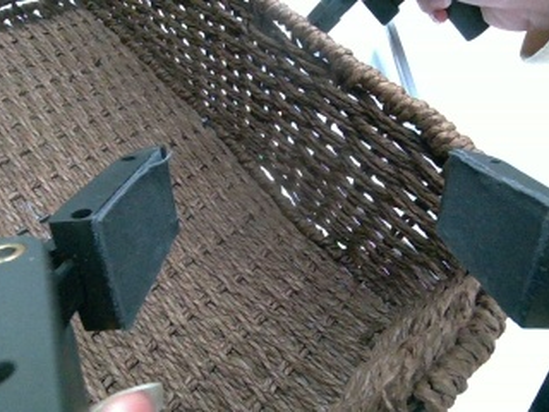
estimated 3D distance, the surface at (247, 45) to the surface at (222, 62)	3.2 centimeters
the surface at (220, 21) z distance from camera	20.2 centimeters
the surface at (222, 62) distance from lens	22.0 centimeters
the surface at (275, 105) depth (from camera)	20.2 centimeters
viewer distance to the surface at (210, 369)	18.7 centimeters
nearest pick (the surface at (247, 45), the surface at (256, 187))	the surface at (247, 45)
